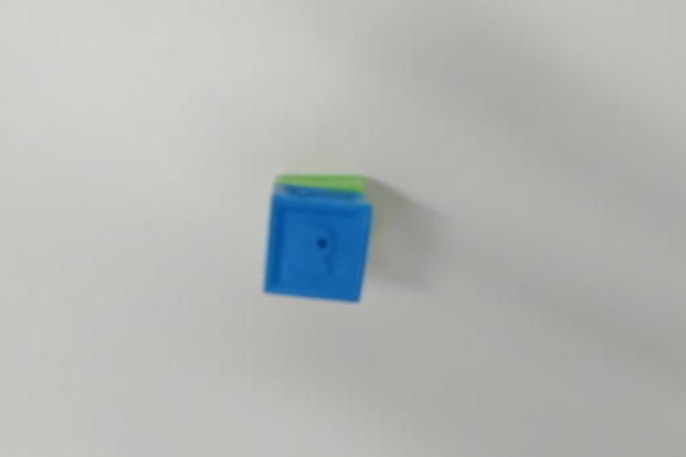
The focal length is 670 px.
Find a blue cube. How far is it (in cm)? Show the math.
Position in the image: (317, 224)
Edges: (270, 237), (368, 247)
Span in the image = sqrt((368 - 270)**2 + (247 - 237)**2) = 99 px
Actual span ~ 5.2 cm
Distance = focal length * actual span / span in the image = 670 * 5.2 / 99 = 35.2 cm
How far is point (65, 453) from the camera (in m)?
0.511
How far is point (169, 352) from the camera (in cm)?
48.7
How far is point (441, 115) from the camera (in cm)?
44.0
